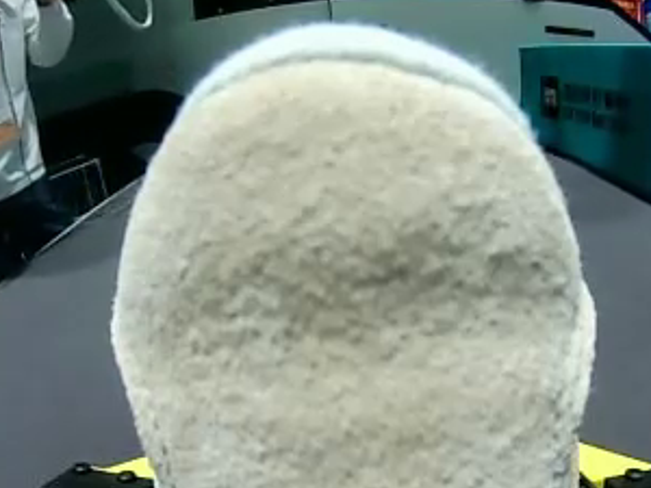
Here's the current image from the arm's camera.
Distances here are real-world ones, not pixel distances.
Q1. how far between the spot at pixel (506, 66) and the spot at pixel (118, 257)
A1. Best guess: 251.7cm.

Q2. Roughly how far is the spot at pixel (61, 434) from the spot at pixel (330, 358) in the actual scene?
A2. About 18.7cm, straight-line.

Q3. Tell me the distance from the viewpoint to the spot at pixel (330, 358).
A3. 5.1cm.

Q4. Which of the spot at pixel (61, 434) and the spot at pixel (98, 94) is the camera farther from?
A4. The spot at pixel (98, 94), I'd say.

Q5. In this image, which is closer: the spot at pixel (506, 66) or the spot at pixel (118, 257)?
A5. That's the spot at pixel (118, 257).

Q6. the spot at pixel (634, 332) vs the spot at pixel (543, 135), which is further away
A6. That's the spot at pixel (543, 135).

